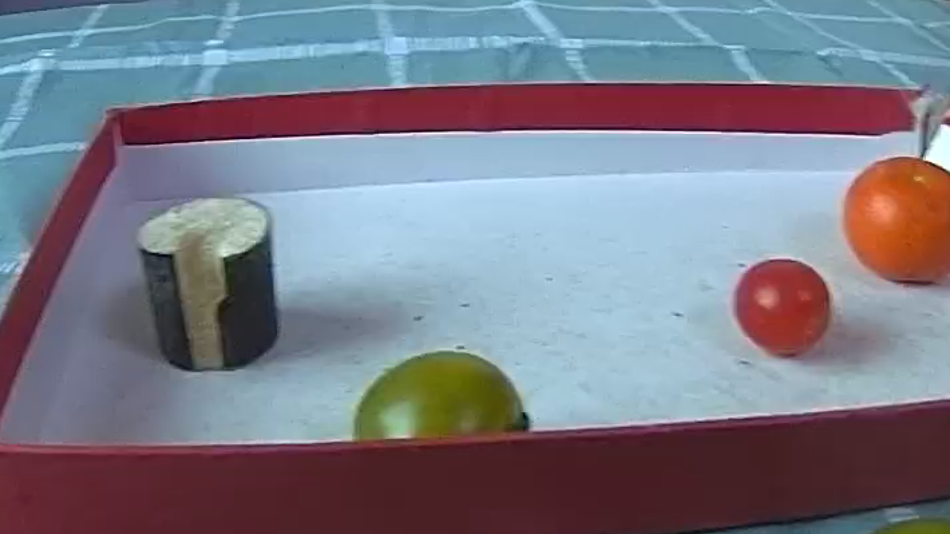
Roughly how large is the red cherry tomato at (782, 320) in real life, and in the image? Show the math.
Physical size ~ 2.6 cm
Endpoints: (782, 258), (782, 355)
Apparent size = 355 - 258 = 97 px
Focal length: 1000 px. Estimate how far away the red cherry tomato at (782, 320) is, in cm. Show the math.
Distance from the camera = focal length * physical size / apparent size = 1000 * 2.6 / 97 = 26.8 cm
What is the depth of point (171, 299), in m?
0.24
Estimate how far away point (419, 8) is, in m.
0.57
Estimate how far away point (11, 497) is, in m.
0.17
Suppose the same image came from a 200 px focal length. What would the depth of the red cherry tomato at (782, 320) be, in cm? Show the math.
Distance from the camera = focal length * physical size / apparent size = 200 * 2.6 / 97 = 5.4 cm
